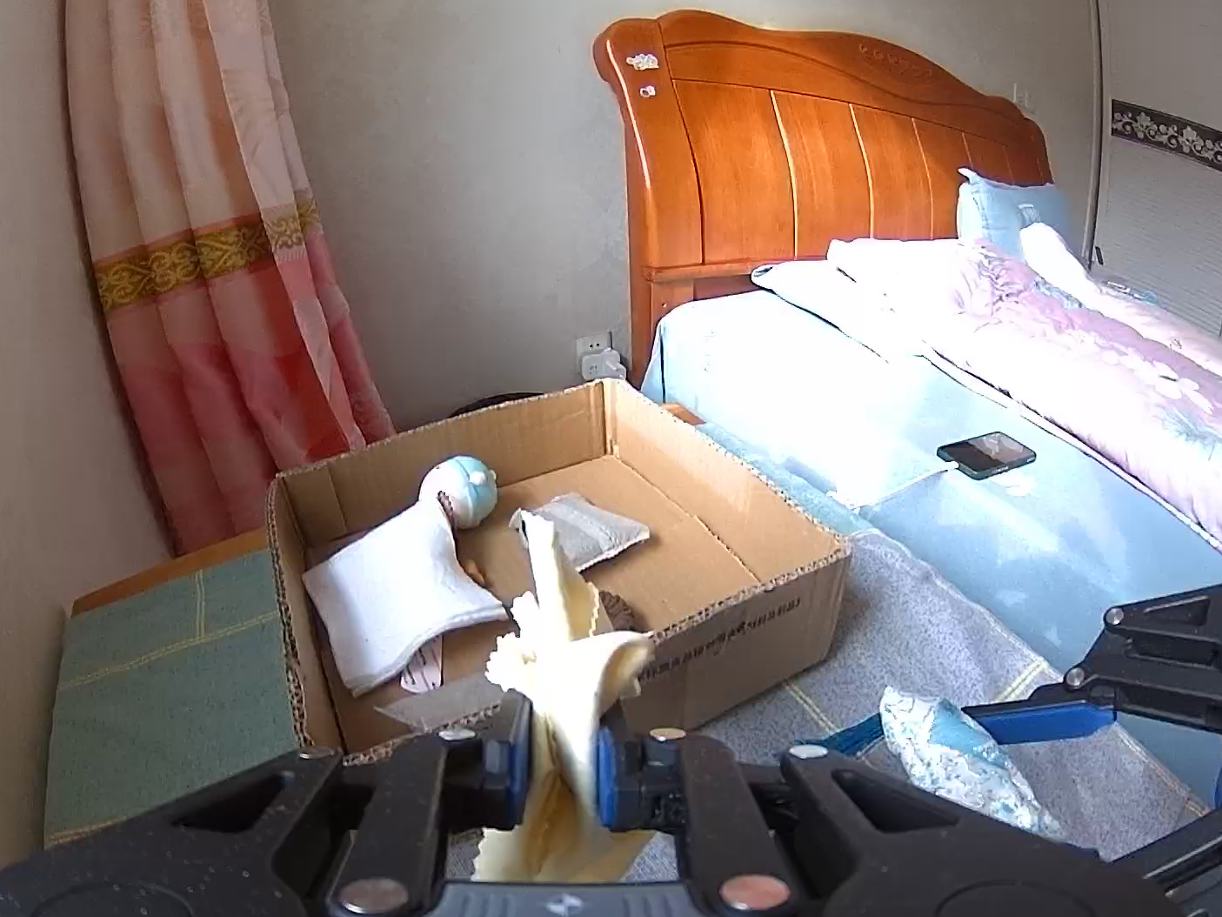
If we cropped this photo down to only its left half, would the phone still be in it?
Answer: no
Relative to the phone, does the grey pouch belong to the background or the foreground of the shot?
Answer: the foreground
If this photo were flipped horizontally, which side of the phone would the grey pouch appear on, right or left?
Answer: right
